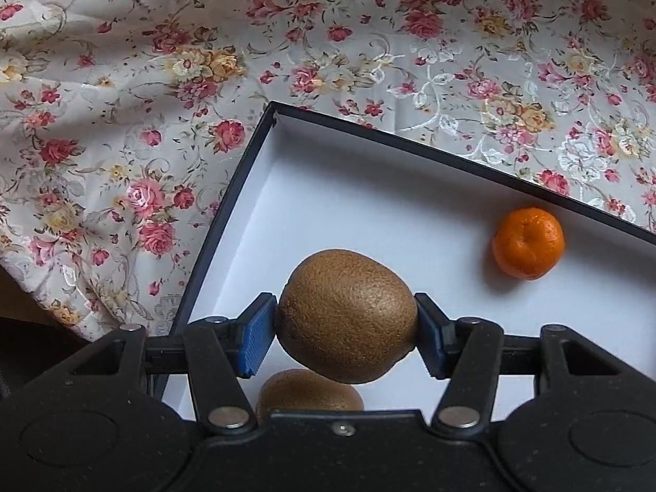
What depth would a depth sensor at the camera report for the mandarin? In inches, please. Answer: Approximately 7.8 inches.
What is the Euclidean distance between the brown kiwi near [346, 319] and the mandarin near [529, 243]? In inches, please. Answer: Approximately 5.1 inches.
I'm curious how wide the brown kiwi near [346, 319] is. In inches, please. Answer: Approximately 1.9 inches.
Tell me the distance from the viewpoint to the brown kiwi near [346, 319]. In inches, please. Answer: Approximately 4.7 inches.
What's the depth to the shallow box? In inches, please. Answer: Approximately 9.8 inches.
